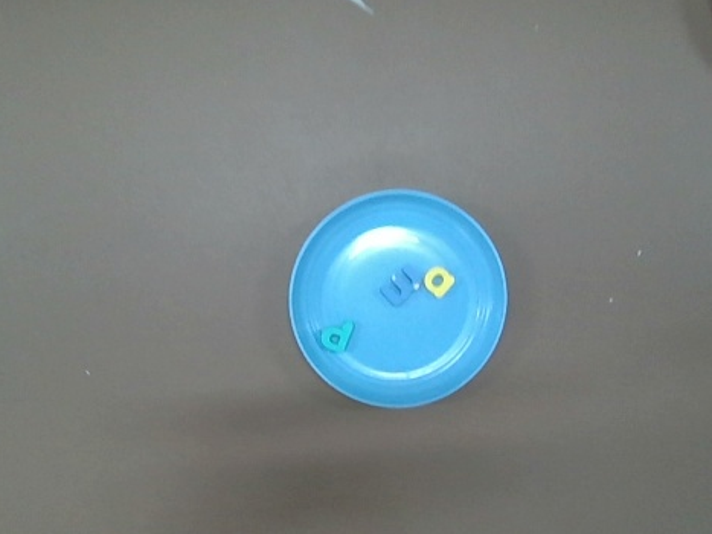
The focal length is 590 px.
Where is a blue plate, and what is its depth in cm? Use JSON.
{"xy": [400, 281], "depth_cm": 55.0}
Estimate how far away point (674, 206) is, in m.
0.547
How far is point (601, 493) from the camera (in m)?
0.580
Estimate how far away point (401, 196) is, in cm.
52.7
